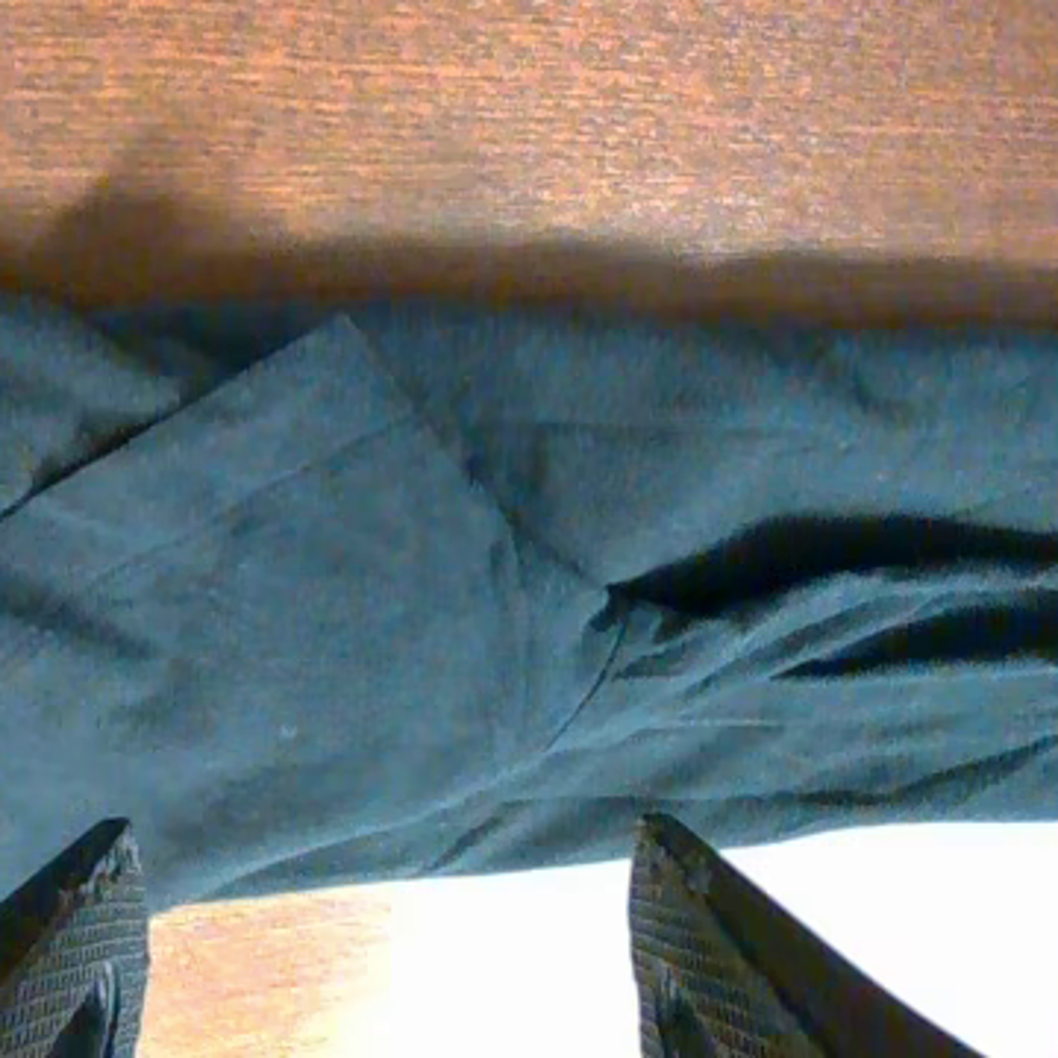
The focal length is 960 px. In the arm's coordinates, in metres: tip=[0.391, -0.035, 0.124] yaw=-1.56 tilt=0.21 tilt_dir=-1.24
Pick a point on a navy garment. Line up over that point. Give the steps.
Navy garment: at (380, 589)
Spot straight below the gripper: (288, 514)
Offset right in the picture ≈ 0.018 m
Offset up in the picture ≈ -0.016 m
Picture right, in the arm's axes = (cos(yaw), sin(yaw)) = (cos(-1.56), sin(-1.56)) = (0.011, -1.000)
Picture up, in the arm's axes = (-sin(yaw), cos(yaw)) = (1.000, 0.011)
Move = offset right × picture right + offset up × picture up = 0.018 × (0.011, -1.000) + (-0.016) × (1.000, 0.011) = (-0.016, -0.018) m
New position = tip + move = (0.391, -0.035) + (-0.016, -0.018) = (0.375, -0.053) m
Distance to move = √((-0.016)² + (-0.018)²) = 0.024 m
Already lined up (within 0.02 m)? 0.024 ≥ 0.02, so no
